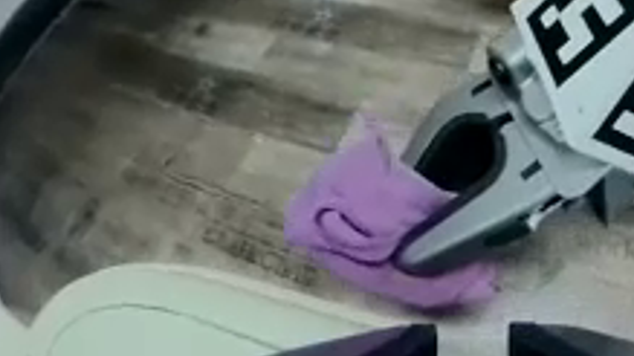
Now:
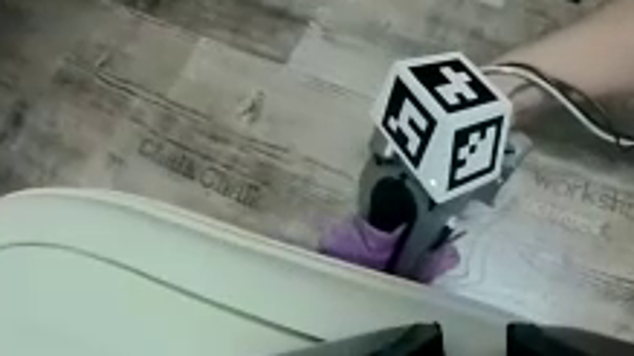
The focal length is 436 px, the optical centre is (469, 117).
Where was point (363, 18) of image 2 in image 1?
[402, 106]
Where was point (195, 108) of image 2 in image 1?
[253, 198]
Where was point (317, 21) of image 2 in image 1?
[360, 112]
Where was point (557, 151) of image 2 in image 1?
[595, 213]
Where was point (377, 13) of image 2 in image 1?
[415, 100]
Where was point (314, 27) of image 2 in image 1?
[358, 118]
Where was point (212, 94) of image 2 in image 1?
[269, 184]
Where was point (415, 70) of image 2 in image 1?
moved
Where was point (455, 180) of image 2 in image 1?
moved
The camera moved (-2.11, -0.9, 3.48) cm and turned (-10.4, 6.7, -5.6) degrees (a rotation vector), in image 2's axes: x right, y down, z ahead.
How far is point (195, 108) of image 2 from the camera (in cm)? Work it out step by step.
Match in image 1: (253, 198)
Lens distortion: too large to triangulate
Estimated depth ~ 53.0 cm
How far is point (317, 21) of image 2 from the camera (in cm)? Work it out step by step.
Match in image 1: (360, 112)
Lens distortion: too large to triangulate
Estimated depth ~ 59.2 cm
